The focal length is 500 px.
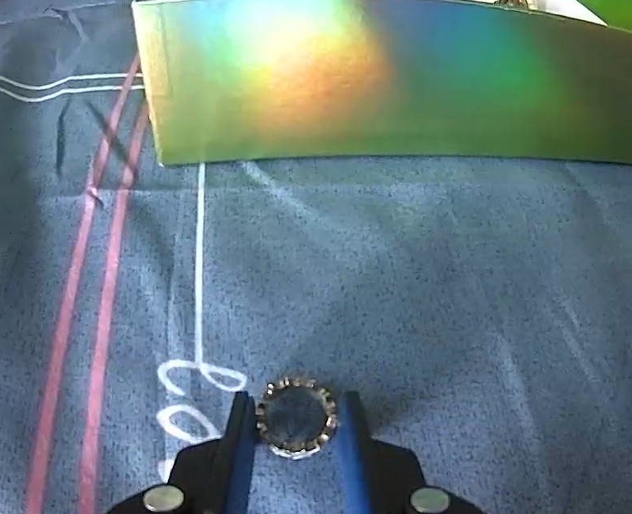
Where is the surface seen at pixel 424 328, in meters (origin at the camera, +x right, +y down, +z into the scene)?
(0.034, 0.022, 0.153)

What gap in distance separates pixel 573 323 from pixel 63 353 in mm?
170

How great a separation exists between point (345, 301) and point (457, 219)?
2.37 inches

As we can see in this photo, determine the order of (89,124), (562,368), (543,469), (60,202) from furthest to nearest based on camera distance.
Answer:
1. (89,124)
2. (60,202)
3. (562,368)
4. (543,469)

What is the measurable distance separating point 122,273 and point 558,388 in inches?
5.85

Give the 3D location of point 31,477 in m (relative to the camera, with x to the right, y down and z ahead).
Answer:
(-0.078, 0.060, 0.110)

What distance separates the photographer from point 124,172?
19.5 cm

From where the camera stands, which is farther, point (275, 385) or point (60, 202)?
point (60, 202)

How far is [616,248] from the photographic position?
18.3 centimetres

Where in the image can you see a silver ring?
(295, 426)

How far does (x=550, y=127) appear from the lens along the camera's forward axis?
200 millimetres

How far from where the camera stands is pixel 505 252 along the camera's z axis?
0.579ft

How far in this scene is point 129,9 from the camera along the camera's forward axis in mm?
313

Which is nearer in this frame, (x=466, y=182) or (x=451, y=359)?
(x=451, y=359)

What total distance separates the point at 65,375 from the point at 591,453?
0.528 feet

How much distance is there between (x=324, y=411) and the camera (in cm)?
13.1

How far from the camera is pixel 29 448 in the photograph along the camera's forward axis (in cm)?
11.5

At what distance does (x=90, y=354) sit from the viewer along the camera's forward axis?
139mm
